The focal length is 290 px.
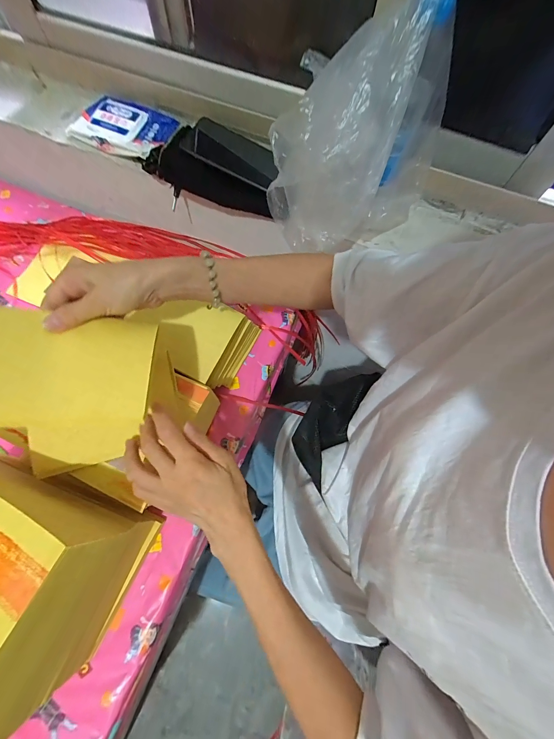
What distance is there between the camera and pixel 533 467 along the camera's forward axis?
0.164 meters

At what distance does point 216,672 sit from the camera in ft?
3.042

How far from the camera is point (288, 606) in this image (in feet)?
0.924

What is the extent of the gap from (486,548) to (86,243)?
708 mm

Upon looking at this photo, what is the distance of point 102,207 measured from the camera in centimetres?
59.9

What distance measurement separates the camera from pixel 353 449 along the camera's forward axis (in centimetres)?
43.6

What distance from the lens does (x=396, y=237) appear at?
1.428ft

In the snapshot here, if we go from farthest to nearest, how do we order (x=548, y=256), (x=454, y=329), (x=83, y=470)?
(x=83, y=470)
(x=454, y=329)
(x=548, y=256)

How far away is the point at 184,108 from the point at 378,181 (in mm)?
368

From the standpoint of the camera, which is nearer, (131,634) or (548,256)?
(548,256)

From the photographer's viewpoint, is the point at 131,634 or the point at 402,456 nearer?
the point at 402,456

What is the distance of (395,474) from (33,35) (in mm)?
831

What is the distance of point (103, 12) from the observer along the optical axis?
1.641 ft

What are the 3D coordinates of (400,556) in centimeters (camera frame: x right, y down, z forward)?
(9.9, 15.0, 23.6)

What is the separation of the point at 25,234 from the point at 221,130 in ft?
1.372

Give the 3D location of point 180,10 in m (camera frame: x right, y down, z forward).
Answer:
(-0.133, -0.496, 0.408)

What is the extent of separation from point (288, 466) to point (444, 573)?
0.386 m

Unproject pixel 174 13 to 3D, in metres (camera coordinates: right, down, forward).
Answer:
(-0.143, -0.496, 0.411)

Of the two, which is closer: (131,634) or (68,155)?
(131,634)

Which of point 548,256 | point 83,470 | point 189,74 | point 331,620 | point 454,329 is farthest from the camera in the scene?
point 331,620

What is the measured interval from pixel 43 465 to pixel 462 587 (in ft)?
1.290

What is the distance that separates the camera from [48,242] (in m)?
0.560

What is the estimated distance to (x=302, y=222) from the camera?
35.6 cm
